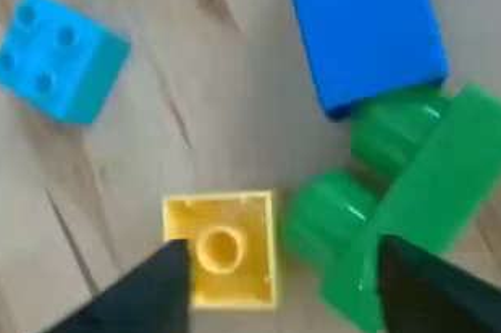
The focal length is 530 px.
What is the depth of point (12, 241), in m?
0.191
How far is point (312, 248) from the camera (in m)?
0.141
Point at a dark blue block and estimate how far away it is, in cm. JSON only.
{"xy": [370, 36], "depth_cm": 12.8}
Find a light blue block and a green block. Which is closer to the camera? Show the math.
Light blue block: pixel (58, 62), depth ≈ 16.4 cm
Green block: pixel (443, 143), depth ≈ 12.4 cm
Compare the depths: 12.4 < 16.4
Closer: green block
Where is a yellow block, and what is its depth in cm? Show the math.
Pixel: (223, 220)
Opposite edges: (218, 195), (223, 308)
Size in the image = √((223 − 218)² + (308 − 195)²) = 113 px
True size ≈ 3.1 cm
Depth = focal length × true size / size in the image = 530 × 3.1 / 113 = 14.5 cm
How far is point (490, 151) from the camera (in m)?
0.121
